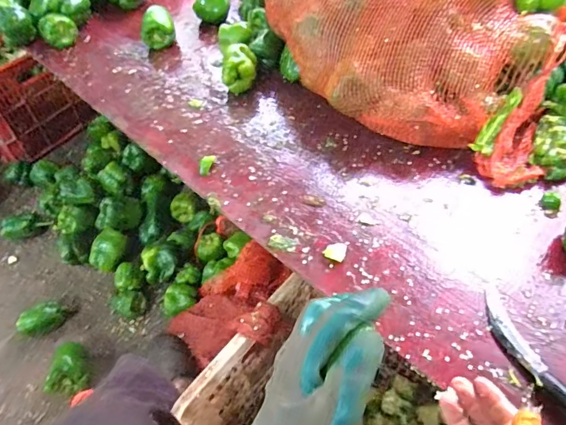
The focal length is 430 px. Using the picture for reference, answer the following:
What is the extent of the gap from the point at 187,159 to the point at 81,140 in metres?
0.614

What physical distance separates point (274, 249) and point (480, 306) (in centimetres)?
26.6

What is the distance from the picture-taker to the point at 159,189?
1.023m

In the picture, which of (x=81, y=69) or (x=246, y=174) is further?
(x=81, y=69)

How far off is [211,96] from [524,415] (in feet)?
2.217

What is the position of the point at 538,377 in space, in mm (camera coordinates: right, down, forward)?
(268, 173, 450)

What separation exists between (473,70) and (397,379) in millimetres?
530

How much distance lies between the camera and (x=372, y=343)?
11.85 inches

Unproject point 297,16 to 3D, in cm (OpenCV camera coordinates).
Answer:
(2.4, -31.6, 69.2)

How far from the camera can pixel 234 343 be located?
566 millimetres

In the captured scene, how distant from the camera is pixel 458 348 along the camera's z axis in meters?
0.489

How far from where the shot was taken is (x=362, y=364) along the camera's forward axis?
0.293m

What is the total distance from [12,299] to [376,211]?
2.548ft

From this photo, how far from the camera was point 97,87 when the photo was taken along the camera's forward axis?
81.3 cm

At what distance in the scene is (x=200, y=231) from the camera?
0.949m

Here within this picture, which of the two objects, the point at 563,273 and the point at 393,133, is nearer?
the point at 563,273

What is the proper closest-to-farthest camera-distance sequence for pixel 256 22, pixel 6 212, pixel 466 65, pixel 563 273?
pixel 563 273
pixel 466 65
pixel 256 22
pixel 6 212

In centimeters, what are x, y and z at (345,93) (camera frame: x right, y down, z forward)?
(9.5, -17.9, 64.6)

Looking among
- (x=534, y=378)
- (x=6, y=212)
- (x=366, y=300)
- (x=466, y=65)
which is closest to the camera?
(x=366, y=300)

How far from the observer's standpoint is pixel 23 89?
3.308 feet

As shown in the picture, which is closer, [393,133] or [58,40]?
[393,133]

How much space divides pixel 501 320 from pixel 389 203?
20.9cm

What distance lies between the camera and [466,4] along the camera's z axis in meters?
0.644
